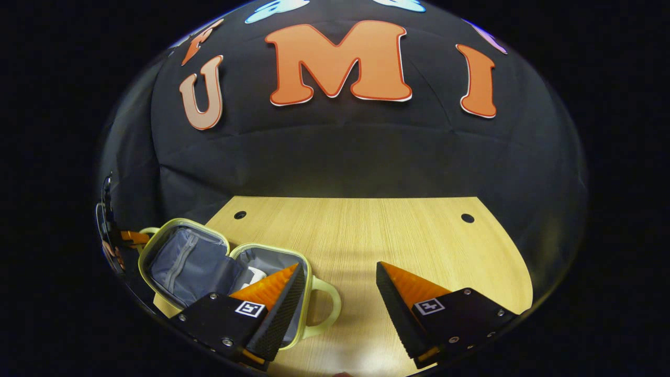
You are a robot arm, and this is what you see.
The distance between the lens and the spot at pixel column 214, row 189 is 69.0 cm.
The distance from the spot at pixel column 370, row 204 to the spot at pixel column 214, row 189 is 71.0 cm.
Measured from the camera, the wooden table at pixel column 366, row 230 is 49.6 cm away.
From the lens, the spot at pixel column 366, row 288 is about 34.0 cm away.
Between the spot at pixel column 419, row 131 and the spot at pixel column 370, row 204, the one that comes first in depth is the spot at pixel column 419, row 131.
